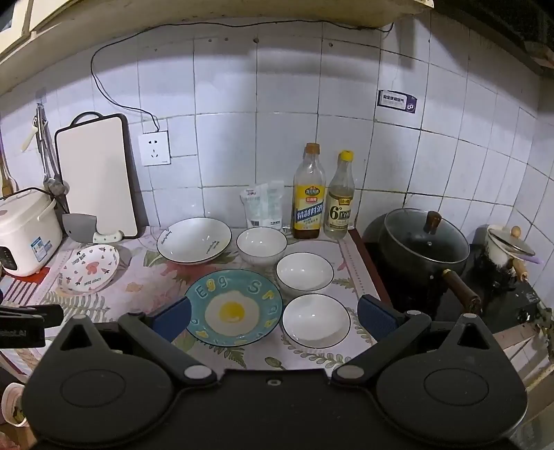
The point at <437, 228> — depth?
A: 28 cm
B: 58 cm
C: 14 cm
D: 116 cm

B

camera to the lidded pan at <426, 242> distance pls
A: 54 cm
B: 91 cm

A

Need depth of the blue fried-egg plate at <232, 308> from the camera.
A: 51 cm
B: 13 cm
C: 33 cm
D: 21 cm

A

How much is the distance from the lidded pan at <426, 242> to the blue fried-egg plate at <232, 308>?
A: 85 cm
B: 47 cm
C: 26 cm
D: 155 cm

B

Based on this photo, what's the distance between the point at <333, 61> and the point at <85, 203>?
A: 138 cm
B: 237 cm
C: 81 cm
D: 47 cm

C

